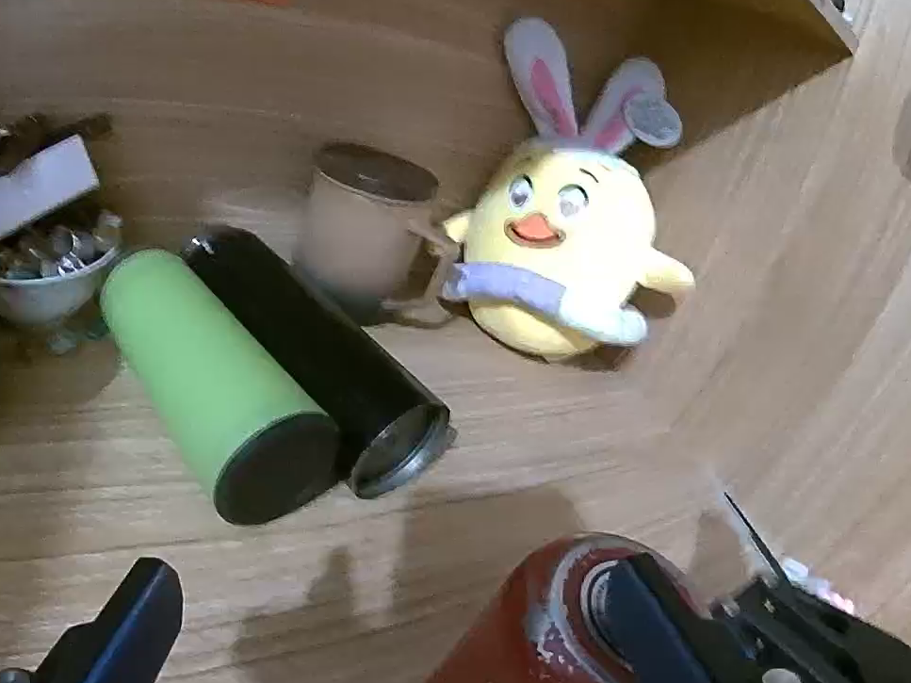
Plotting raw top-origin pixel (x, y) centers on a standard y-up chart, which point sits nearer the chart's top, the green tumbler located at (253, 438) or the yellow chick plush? The green tumbler
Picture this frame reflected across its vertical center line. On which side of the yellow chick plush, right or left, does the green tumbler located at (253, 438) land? Right
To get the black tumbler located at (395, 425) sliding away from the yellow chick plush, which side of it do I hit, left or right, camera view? Right
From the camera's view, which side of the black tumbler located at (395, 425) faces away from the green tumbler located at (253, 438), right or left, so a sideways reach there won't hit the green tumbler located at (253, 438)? Right
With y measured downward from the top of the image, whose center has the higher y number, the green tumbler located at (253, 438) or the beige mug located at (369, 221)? The green tumbler
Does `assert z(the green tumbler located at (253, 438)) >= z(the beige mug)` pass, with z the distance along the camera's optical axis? No
